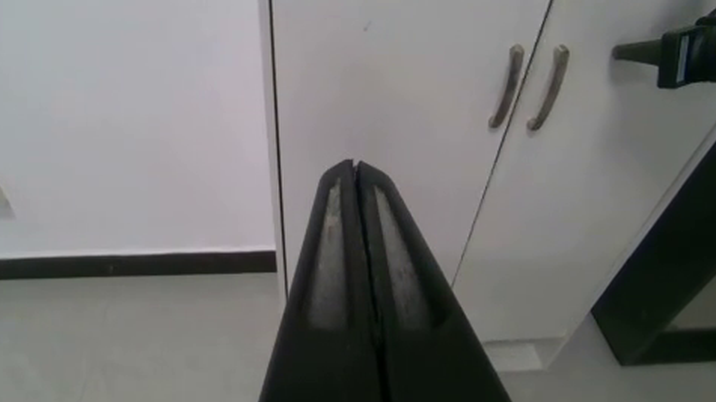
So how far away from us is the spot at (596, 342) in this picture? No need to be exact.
44 inches.
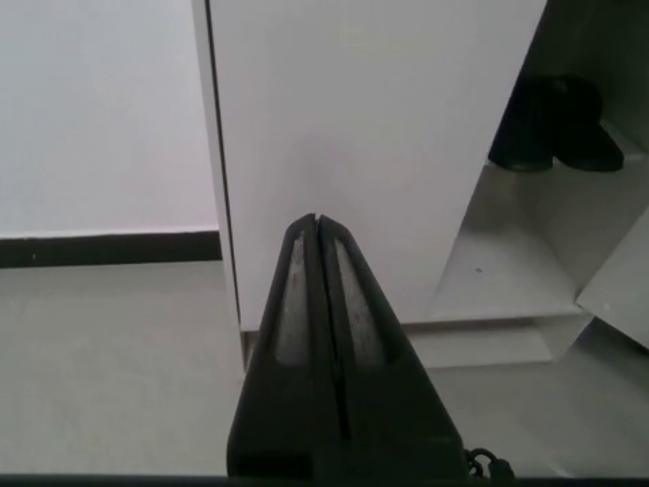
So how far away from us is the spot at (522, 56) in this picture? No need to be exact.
15 inches.
